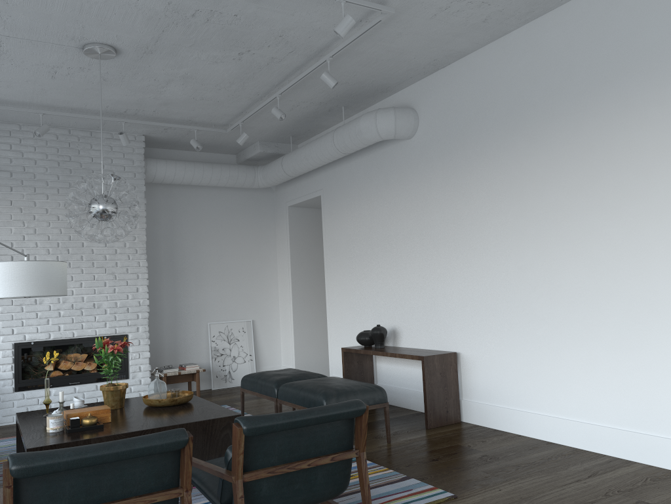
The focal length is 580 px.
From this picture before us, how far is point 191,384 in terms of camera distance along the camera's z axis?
766 centimetres

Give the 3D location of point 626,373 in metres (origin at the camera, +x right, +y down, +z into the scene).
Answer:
(1.94, 0.81, 3.87)

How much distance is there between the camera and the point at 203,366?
7773 millimetres

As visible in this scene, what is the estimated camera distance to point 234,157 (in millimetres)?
8263

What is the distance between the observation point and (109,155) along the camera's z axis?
6.81 m

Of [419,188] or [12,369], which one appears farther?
[12,369]

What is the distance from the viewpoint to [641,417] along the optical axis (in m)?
3.79

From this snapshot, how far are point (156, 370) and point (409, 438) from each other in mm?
2082

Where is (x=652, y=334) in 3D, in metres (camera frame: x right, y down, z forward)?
(2.03, 0.53, 3.72)

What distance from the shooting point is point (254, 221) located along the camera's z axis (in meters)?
8.34

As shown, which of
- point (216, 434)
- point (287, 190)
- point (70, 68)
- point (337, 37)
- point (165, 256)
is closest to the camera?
point (216, 434)

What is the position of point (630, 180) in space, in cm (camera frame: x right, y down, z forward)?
(195, -47, 384)

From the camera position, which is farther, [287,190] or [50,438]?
[287,190]

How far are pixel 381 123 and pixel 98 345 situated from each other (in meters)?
3.22

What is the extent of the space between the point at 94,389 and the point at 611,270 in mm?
5433

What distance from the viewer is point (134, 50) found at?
15.4ft

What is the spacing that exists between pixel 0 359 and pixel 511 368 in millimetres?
5107

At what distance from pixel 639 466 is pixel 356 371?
9.89 feet

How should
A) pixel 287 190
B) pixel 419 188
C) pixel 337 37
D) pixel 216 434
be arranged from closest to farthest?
pixel 216 434 < pixel 337 37 < pixel 419 188 < pixel 287 190

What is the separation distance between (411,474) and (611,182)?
237cm

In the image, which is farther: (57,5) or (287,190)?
(287,190)

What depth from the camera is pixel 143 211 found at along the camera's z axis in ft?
22.8

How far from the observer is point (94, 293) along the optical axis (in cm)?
659
